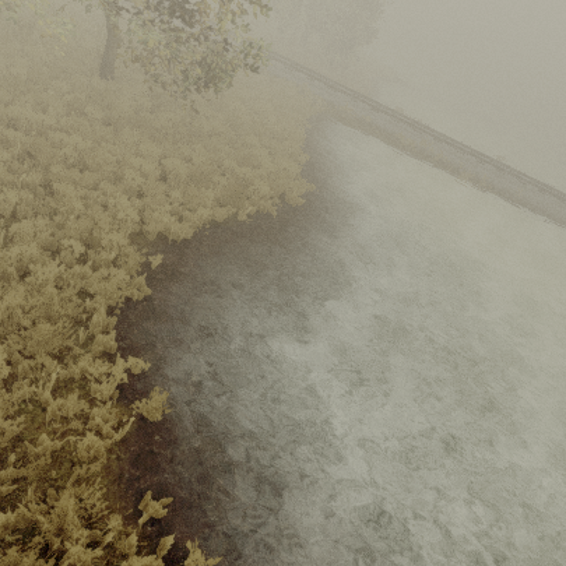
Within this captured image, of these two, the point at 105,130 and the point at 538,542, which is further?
the point at 105,130

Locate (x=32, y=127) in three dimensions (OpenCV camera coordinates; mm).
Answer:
(-6125, -3801, 10999)

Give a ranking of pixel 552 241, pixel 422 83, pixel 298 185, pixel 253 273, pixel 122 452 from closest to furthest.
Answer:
pixel 122 452 → pixel 253 273 → pixel 298 185 → pixel 552 241 → pixel 422 83

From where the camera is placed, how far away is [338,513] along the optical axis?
21.6 feet

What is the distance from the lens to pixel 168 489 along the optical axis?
5800 millimetres

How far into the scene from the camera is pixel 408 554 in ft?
21.5

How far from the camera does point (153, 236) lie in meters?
9.61

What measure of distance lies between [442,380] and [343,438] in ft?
11.7

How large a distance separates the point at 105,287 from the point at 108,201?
3.10 meters

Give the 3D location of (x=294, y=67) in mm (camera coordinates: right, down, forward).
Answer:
(670, -12639, 26283)

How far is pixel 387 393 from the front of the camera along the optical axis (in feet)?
29.8

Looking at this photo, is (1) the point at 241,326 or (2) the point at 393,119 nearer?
(1) the point at 241,326

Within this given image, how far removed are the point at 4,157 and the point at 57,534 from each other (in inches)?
299

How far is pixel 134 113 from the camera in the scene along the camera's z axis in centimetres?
1284

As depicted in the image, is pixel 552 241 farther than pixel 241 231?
Yes

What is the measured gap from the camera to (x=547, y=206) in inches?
1021

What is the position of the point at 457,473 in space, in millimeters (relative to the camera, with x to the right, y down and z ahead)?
(3221, 3500, 8212)

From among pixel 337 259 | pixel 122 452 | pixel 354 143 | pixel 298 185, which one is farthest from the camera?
pixel 354 143

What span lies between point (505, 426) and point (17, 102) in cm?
1406

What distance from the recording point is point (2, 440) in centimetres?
537

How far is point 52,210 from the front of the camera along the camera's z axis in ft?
29.7

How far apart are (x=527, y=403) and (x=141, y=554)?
9531mm
